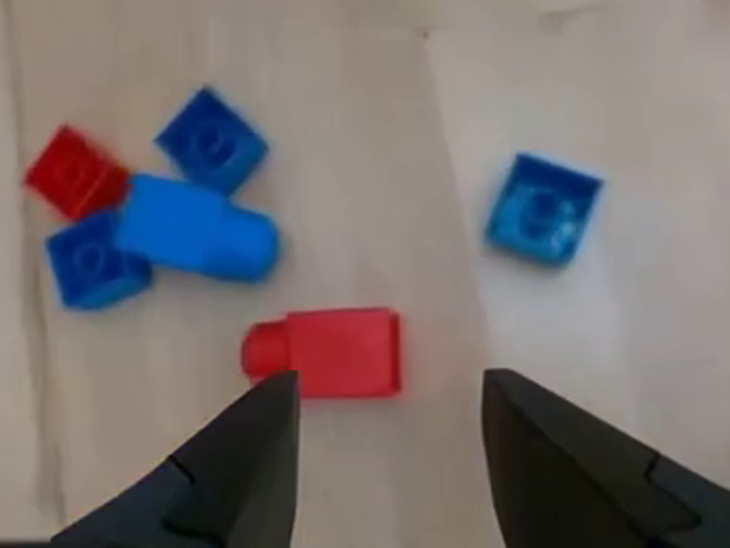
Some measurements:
Camera distance of the blue bar at (197, 231)? No need to be exact. Answer: about 26 centimetres
Let me know the depth of the red bar at (326, 350). No need to be exact. Answer: about 24 centimetres
What distance is pixel (212, 41) from the camera at? No need to be exact. Answer: about 30 centimetres
